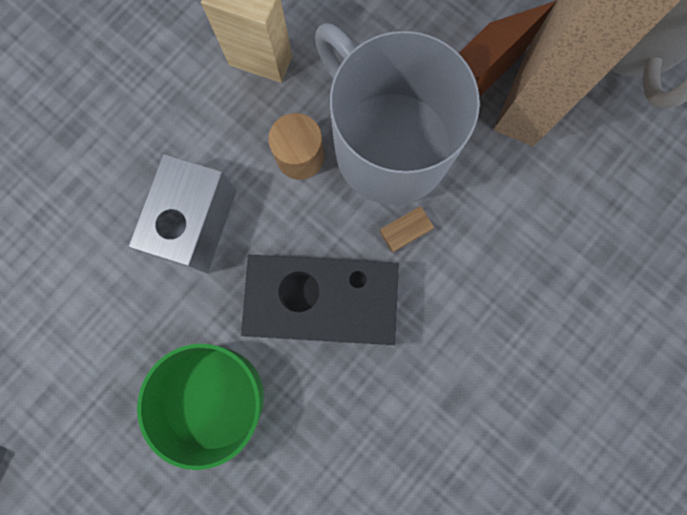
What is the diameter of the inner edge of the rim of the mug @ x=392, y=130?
~80mm.

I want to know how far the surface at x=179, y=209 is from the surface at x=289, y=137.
~81mm.

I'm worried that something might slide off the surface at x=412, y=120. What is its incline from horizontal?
~0 degrees.

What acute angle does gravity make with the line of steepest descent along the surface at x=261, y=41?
~0 degrees.

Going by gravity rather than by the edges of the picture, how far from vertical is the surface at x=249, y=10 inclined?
~90 degrees.

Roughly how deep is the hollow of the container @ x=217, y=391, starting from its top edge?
~31mm.

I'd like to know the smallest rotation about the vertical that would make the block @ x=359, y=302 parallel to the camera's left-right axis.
~3 degrees.

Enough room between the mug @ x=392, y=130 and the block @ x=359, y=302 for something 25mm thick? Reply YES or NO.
YES.

